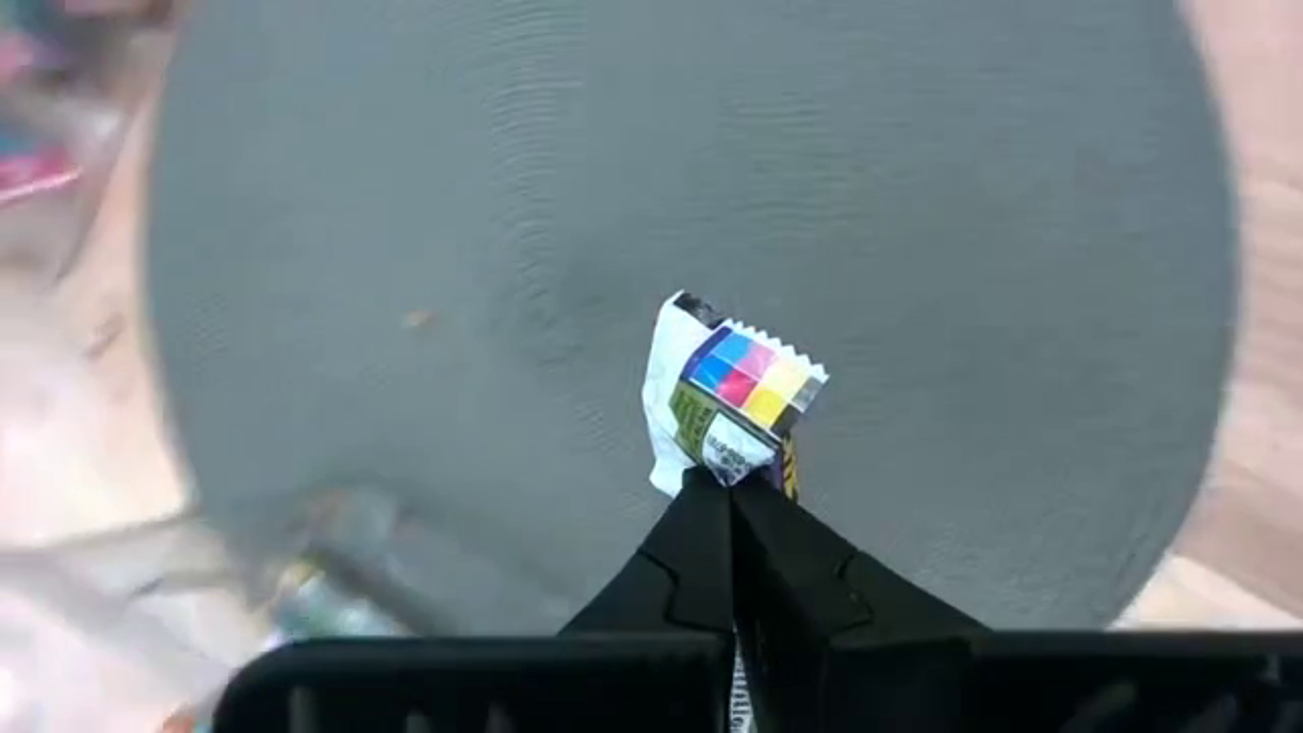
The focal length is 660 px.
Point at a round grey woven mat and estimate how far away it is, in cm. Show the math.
Position in the image: (613, 265)
Opposite edges: (153, 313), (1232, 313)
Size in the image = 1232 − 153 = 1079 px
True size ≈ 37.2 cm
Depth = focal length × true size ÷ size in the image = 660 × 37.2 ÷ 1079 = 22.8 cm
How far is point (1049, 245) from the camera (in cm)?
17.4
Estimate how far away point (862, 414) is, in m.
0.194
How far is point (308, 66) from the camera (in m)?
0.235
